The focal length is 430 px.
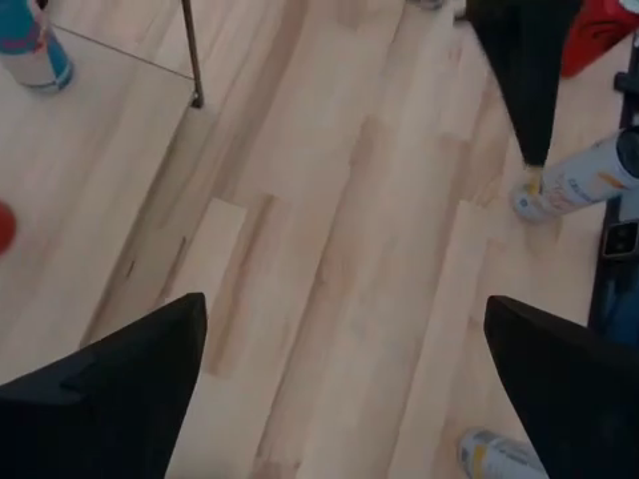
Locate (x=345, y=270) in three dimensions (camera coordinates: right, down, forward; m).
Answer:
(0.029, 0.035, 0.483)

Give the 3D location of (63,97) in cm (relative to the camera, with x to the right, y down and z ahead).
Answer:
(-25.0, -13.8, 41.7)

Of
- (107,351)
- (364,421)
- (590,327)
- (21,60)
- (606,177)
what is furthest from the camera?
(590,327)

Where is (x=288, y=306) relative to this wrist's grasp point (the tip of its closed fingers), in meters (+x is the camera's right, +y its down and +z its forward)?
(-0.043, 0.052, 0.353)

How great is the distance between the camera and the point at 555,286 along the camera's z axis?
0.53m

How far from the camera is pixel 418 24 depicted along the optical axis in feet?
1.86

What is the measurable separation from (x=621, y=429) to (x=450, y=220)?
1.536 feet

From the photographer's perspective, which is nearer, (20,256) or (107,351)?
(107,351)

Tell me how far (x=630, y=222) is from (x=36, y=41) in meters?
0.65

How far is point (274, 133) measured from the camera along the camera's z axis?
0.50 meters

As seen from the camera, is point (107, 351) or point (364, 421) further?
point (364, 421)

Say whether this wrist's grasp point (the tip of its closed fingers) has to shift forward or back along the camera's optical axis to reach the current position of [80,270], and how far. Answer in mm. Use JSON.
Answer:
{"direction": "forward", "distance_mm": 279}

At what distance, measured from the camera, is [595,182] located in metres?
0.42

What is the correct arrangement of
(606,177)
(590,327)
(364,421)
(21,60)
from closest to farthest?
(21,60) → (606,177) → (364,421) → (590,327)

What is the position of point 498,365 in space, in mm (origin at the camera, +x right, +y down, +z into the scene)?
(43, 30, 102)

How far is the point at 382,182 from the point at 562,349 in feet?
1.45

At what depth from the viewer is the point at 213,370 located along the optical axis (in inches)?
17.15

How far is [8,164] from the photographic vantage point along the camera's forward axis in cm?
39.5

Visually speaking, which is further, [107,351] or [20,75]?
[20,75]

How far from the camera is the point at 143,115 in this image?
42.9 cm

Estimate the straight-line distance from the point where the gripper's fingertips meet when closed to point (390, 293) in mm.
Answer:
387

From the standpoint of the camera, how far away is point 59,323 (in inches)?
14.82

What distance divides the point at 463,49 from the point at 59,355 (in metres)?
0.58

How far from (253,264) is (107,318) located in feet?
0.51

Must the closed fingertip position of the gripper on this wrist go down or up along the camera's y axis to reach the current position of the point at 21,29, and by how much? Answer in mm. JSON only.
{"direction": "up", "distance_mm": 186}

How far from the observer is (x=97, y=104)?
0.42 meters

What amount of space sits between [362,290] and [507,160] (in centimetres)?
25.9
